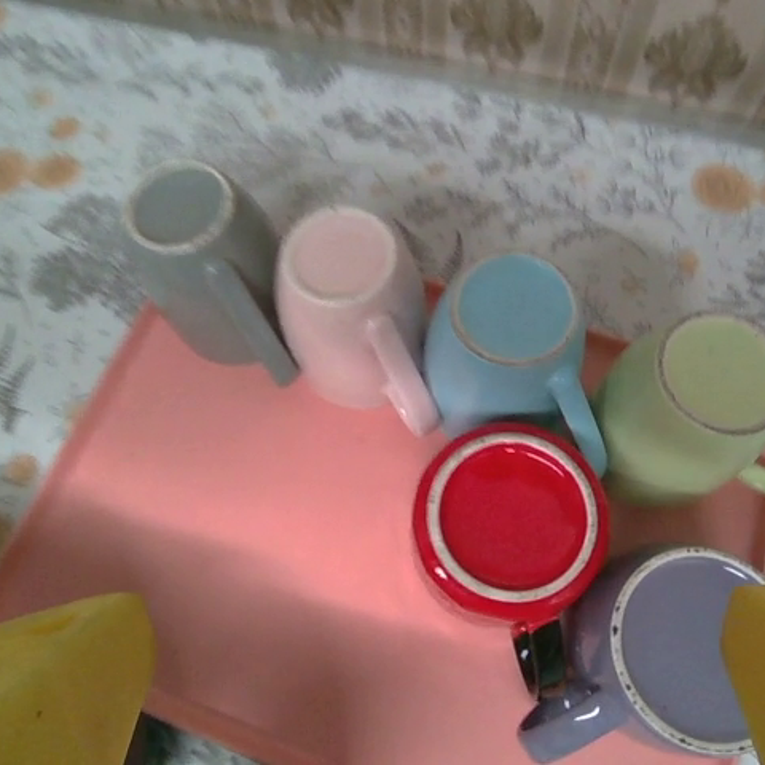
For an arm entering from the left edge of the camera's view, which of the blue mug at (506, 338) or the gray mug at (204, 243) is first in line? the gray mug
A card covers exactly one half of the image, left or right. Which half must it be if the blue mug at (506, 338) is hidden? right
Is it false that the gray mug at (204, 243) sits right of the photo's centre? yes
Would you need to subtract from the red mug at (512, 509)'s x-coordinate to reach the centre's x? yes
